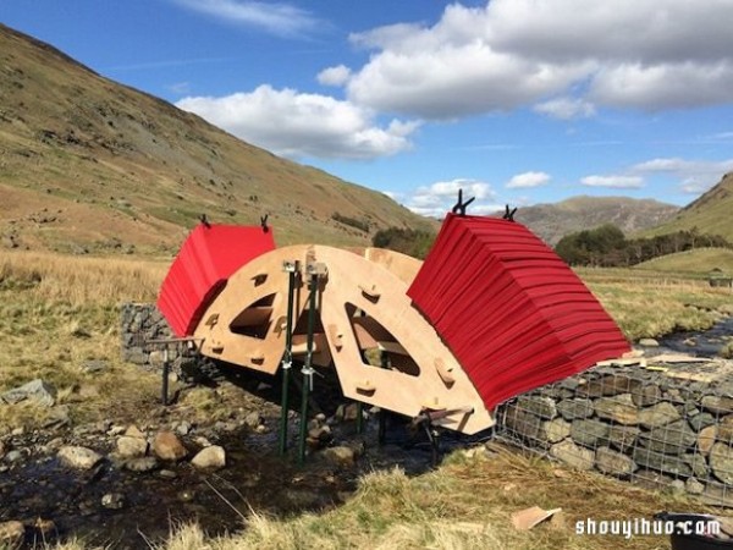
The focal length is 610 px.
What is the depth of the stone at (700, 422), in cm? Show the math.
Edge pixels: (690, 426), (712, 415)
True span ≈ 29.7 cm
Span in pixels = √((712 − 690)² + (426 − 415)²) = 25 px
Depth = focal length × true span ÷ span in pixels = 610 × 29.7 ÷ 25 = 724.7 cm
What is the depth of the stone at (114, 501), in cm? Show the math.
Edge pixels: (100, 501), (124, 501)
True span ≈ 33.4 cm
Span in pixels = 124 − 100 = 24 px
Depth = focal length × true span ÷ span in pixels = 610 × 33.4 ÷ 24 = 848.9 cm
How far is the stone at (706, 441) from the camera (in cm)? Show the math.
Edge pixels: (713, 425), (702, 455)
True span ≈ 37.8 cm
Span in pixels = √((713 − 702)² + (455 − 425)²) = 32 px
Depth = focal length × true span ÷ span in pixels = 610 × 37.8 ÷ 32 = 720.6 cm
